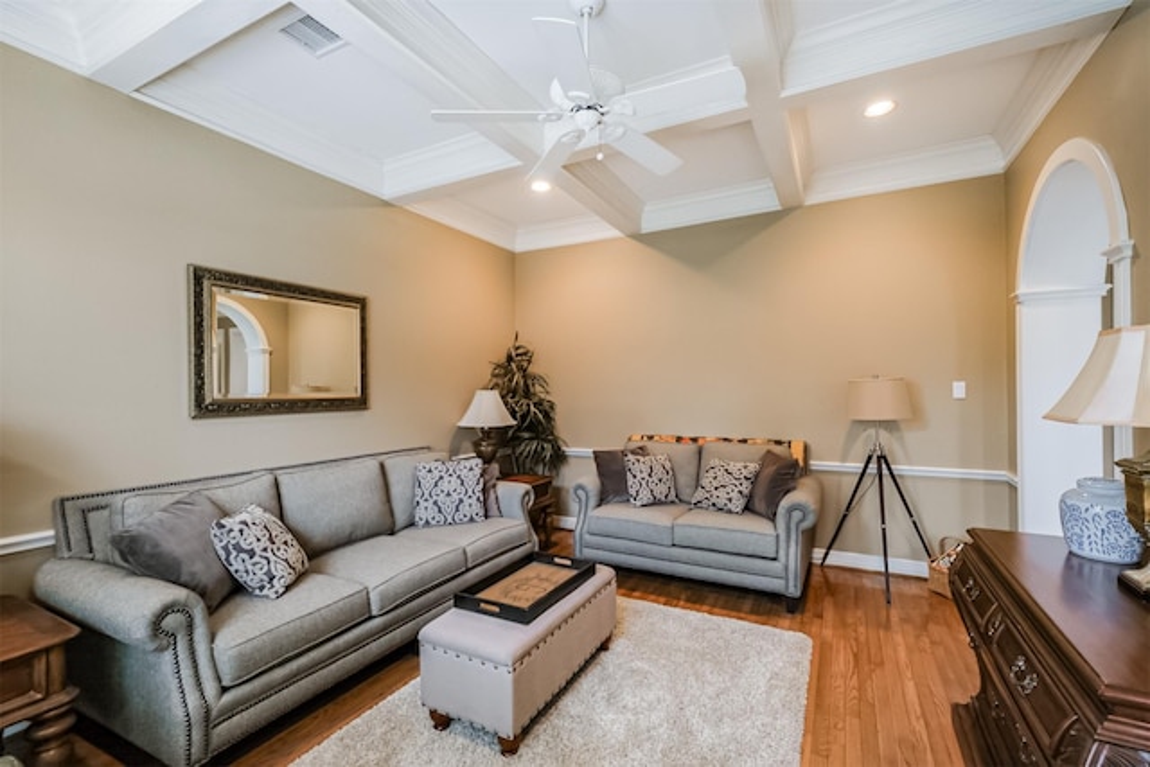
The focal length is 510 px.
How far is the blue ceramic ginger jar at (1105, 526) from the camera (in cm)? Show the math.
Opposite edges: (1100, 477), (1100, 562)
Actual size: about 26.4 cm
Size in the image = 562 - 477 = 85 px
Distance = focal length * actual size / size in the image = 510 * 26.4 / 85 = 158.4 cm
